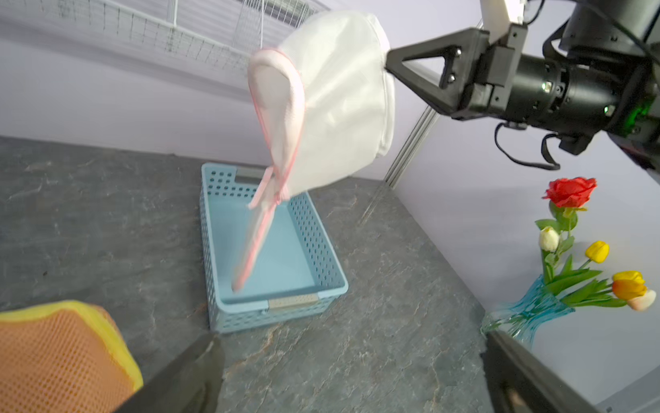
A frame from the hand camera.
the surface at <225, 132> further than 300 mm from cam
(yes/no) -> Yes
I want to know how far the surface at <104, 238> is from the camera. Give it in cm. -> Estimated at 44.8 cm.
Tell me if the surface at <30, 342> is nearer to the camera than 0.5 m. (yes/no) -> Yes
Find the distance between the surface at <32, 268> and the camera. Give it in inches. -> Roughly 15.2 in.
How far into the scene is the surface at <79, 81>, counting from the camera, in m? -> 0.504 m, roughly.
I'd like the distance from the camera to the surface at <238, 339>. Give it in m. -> It's about 0.425 m away.
